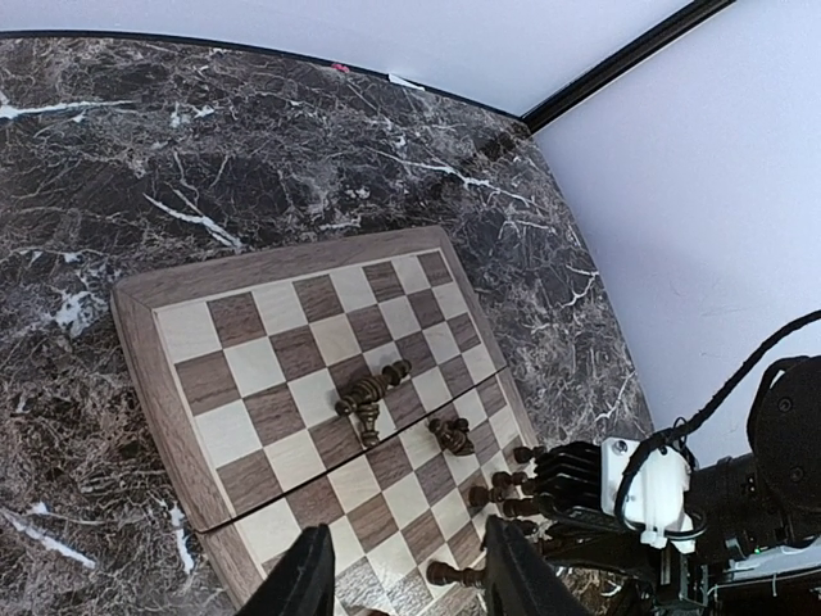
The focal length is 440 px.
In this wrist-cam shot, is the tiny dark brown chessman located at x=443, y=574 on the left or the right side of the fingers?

Should be right.

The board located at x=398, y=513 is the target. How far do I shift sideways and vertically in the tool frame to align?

You'd move 4 mm to the left and 143 mm down.

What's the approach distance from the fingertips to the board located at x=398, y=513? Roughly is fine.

127 mm forward.

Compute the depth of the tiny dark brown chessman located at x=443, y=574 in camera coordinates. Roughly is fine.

Somewhere near 256 mm.

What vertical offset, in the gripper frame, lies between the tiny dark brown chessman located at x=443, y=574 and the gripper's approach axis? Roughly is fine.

Looks like 178 mm down.

